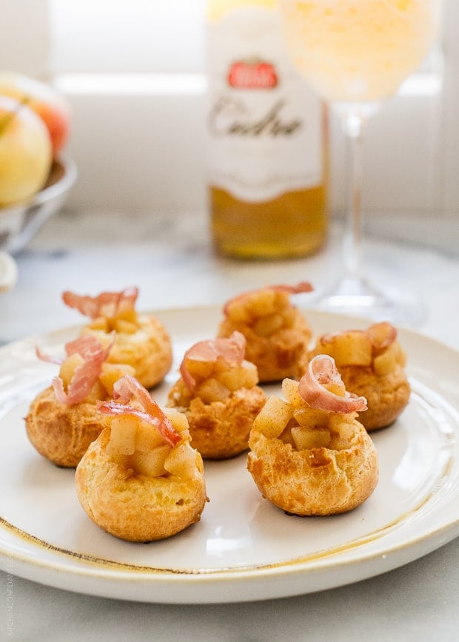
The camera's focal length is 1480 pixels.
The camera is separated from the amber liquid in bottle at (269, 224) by 91.5 centimetres.
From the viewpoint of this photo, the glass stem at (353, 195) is 85.5 centimetres away.
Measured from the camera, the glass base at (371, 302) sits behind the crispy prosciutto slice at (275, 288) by 11.9 centimetres.
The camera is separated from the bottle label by 88.0 centimetres.
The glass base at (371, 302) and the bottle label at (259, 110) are 13.6 centimetres apart.
